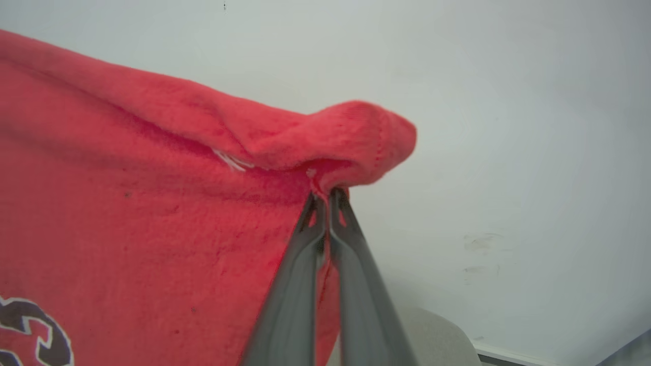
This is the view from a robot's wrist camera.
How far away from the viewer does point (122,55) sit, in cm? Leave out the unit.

55.1

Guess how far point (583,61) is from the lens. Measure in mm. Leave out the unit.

349

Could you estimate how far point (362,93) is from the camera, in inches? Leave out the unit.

19.2

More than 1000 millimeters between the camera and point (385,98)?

no

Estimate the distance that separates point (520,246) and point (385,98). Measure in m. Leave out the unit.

0.468

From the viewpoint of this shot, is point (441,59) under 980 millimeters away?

yes

